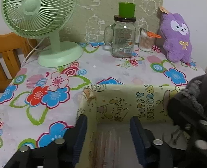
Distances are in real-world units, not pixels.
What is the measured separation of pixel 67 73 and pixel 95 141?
0.737 feet

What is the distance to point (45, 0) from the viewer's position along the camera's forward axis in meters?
0.209

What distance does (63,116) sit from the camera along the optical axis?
23.7 cm

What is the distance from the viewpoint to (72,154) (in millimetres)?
69

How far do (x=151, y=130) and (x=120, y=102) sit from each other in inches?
3.35

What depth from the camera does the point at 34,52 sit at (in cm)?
45.8

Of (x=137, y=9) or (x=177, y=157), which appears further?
(x=137, y=9)

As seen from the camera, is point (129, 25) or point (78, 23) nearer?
point (129, 25)

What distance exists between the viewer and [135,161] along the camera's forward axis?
16.3 centimetres

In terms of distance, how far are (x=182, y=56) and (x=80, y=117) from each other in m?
0.446

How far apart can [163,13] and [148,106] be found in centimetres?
43.4

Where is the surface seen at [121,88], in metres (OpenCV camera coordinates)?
(0.023, 0.006, 0.162)

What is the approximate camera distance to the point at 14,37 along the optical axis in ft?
1.379

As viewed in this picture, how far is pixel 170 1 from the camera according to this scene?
0.379 meters

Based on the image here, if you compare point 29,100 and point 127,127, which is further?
point 29,100

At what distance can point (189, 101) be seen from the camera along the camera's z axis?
8.5 cm

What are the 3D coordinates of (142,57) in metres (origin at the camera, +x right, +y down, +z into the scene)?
(0.140, -0.094, 0.418)

